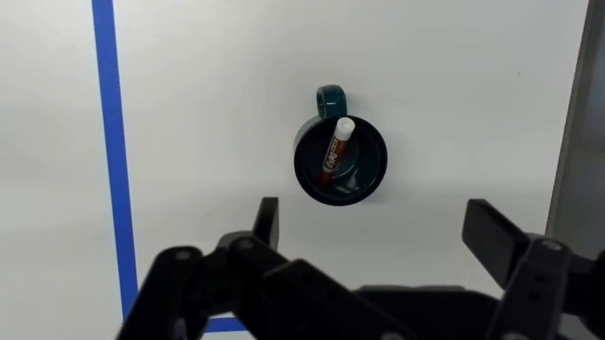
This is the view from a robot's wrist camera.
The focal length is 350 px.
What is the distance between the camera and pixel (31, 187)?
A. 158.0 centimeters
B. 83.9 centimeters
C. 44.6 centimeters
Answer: C
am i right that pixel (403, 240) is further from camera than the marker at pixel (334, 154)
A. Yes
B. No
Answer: A
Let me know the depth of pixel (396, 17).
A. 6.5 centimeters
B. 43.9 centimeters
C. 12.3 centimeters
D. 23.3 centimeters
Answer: B
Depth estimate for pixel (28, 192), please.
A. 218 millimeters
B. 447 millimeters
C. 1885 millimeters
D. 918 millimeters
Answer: B
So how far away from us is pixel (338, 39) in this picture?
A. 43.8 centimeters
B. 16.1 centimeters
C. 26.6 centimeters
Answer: A
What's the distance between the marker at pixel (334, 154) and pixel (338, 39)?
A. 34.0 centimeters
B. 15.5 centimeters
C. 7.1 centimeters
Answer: B
